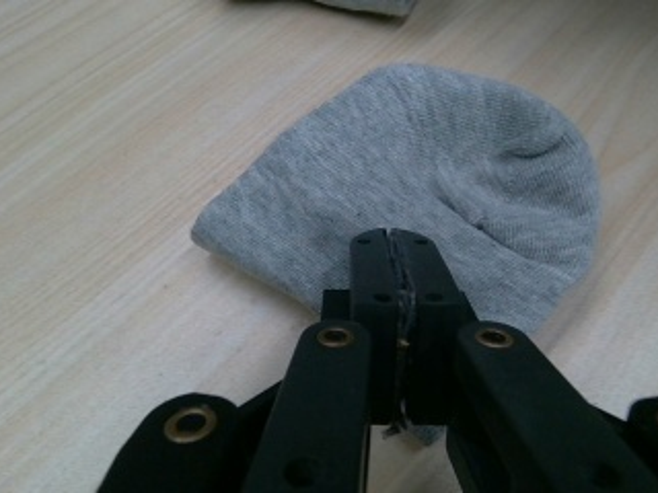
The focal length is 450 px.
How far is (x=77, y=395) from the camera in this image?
11.2cm

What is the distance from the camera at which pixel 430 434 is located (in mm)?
93

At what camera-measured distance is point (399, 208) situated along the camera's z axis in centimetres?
11.3

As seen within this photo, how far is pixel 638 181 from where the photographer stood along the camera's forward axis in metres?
0.129

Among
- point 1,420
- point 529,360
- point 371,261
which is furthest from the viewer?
point 1,420

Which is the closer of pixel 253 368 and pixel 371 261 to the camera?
pixel 371 261

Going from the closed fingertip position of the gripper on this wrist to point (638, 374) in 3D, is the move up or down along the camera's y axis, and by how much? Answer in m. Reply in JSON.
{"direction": "down", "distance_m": 0.024}

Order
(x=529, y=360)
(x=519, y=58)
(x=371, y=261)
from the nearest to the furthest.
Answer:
1. (x=529, y=360)
2. (x=371, y=261)
3. (x=519, y=58)

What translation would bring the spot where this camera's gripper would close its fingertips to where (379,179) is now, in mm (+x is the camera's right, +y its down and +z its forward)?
(-2, -26, 7)

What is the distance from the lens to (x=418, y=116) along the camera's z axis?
0.135 metres

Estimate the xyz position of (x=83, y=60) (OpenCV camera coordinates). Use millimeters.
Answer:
(-92, -70, 171)

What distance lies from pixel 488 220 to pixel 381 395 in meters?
0.053

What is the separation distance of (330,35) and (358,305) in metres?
0.128

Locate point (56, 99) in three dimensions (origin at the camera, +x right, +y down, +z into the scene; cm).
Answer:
(-9.6, -5.2, 16.2)

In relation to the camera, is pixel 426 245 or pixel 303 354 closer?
pixel 303 354

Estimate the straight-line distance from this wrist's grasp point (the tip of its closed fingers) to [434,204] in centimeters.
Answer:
2.2

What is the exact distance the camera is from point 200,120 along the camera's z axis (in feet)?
0.500

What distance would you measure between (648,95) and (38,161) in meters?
0.204

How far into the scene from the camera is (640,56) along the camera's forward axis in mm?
153

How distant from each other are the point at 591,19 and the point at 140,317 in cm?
18.8

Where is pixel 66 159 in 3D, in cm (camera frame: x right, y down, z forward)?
(-8.5, -2.8, 14.8)

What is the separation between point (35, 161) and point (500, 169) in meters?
0.145

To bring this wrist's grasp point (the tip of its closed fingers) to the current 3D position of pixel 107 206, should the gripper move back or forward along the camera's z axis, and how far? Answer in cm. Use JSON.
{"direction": "forward", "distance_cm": 2.6}

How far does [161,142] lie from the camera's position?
149 mm

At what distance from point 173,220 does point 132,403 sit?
0.169 feet

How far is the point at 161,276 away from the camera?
0.126 metres

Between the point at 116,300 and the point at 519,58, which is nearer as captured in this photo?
the point at 116,300
